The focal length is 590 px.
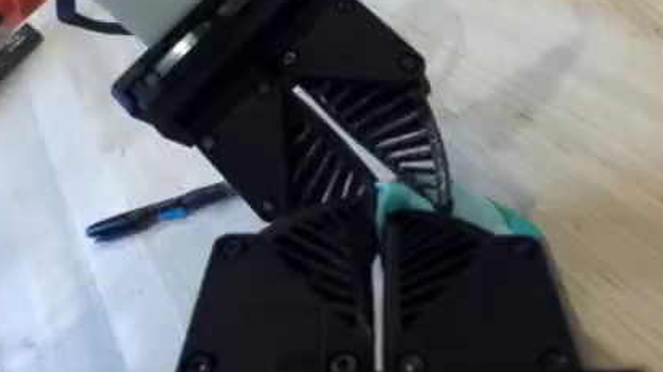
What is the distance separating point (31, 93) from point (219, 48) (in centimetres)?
50.4

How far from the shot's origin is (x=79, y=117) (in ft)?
1.857

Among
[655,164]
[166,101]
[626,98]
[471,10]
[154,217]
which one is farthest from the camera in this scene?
[154,217]

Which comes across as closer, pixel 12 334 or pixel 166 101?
pixel 166 101

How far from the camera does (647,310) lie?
255 millimetres

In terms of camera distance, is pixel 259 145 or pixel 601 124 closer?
pixel 259 145

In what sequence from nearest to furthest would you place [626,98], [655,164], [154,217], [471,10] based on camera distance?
[655,164] < [626,98] < [471,10] < [154,217]

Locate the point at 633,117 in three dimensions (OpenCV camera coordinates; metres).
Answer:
(0.160, -0.036, 0.300)

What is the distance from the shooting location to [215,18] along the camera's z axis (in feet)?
0.707

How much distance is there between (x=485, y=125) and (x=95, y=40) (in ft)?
1.515

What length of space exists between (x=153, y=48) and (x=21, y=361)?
0.316 meters

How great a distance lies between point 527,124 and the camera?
330mm

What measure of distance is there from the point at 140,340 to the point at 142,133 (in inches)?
7.36

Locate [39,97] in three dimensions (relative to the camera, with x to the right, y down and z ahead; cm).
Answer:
(-30.2, -9.3, 62.8)

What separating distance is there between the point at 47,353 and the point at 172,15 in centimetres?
30.9

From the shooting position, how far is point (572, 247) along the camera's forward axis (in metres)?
0.284

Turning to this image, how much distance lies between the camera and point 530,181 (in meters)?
0.311

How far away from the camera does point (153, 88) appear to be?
0.220m

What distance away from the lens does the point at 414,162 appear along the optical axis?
226 mm

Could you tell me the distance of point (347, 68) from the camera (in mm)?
219

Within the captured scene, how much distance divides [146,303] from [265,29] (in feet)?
0.819

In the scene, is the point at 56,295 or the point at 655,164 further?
the point at 56,295

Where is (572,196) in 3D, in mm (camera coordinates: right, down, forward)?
(124, 5, 296)
